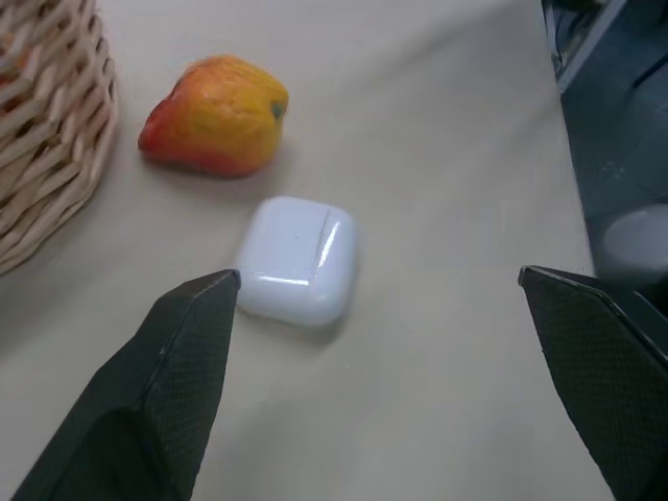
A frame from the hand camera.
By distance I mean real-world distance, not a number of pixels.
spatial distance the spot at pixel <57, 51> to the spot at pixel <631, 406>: 0.19 m
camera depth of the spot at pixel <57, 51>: 0.14 m
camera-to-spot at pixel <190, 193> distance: 0.20 m
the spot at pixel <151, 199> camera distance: 0.20 m
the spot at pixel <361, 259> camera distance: 0.19 m
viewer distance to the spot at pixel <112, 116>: 0.19 m
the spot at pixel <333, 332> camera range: 0.17 m
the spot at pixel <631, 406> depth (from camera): 0.07 m
